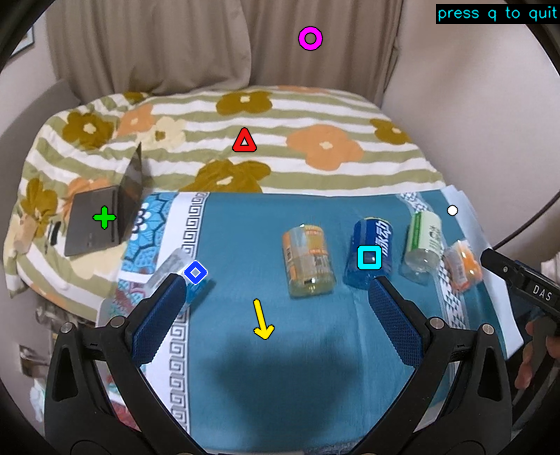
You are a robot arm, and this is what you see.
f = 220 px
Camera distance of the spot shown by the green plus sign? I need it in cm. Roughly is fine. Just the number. 54
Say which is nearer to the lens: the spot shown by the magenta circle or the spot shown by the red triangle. spot shown by the red triangle
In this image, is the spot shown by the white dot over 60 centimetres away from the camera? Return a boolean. False
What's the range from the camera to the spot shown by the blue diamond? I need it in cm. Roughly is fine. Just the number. 23
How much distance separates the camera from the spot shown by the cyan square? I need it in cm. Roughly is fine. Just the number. 25
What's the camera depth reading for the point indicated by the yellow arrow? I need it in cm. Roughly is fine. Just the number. 24
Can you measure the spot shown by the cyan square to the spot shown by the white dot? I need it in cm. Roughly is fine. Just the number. 33
